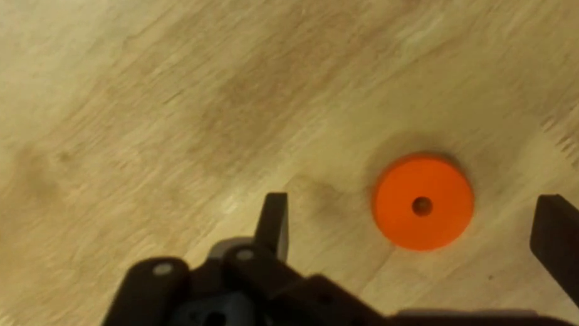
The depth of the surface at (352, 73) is 17.0 cm.
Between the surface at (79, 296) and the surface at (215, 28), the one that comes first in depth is the surface at (215, 28).
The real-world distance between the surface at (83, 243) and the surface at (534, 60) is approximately 19.1 cm.
